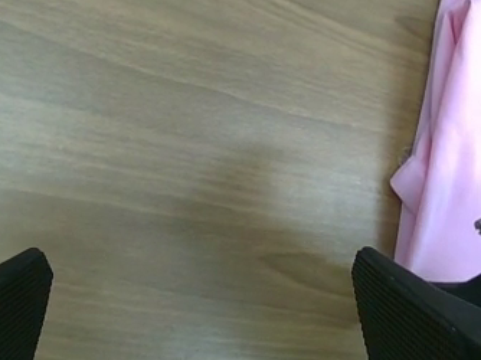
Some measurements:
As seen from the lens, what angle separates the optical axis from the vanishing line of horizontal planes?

Roughly 69°

